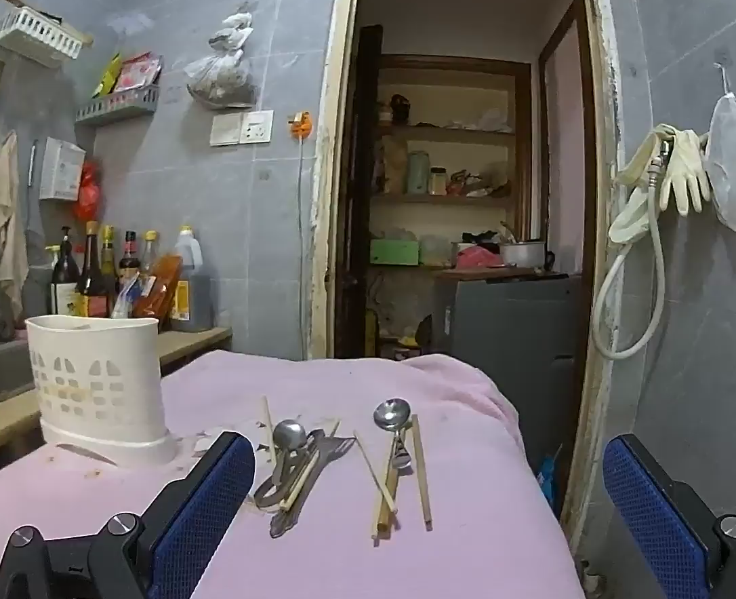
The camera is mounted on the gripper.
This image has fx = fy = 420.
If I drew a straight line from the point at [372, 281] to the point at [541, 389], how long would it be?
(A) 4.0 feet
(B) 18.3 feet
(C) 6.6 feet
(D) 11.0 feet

(A)

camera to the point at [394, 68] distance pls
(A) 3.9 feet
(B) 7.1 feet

(B)

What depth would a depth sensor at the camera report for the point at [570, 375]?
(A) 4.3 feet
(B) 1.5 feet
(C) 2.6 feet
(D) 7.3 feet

(A)

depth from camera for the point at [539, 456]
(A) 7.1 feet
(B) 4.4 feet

(B)

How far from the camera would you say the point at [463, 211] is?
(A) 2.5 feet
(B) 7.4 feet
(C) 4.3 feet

(B)

